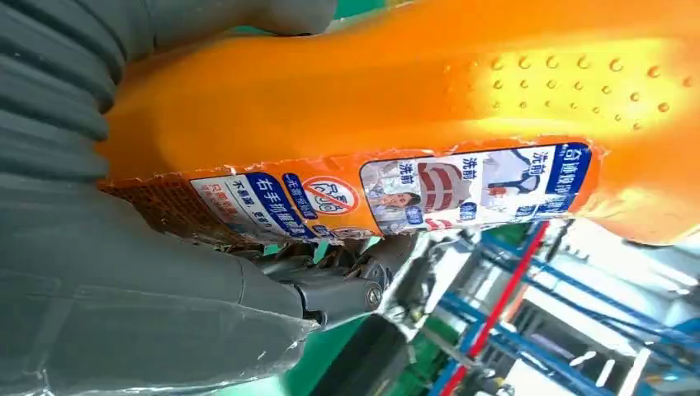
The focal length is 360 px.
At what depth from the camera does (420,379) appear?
88.22 inches

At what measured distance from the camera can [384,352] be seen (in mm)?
750

